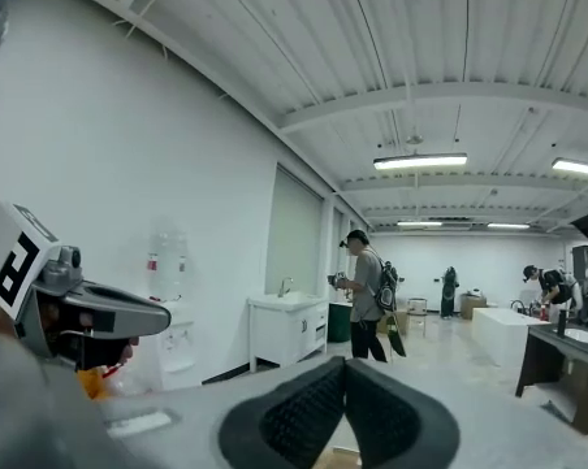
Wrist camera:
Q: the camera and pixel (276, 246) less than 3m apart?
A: Yes.
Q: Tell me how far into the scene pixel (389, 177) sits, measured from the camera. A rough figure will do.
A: ~3.2m.
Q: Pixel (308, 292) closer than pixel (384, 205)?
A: Yes.
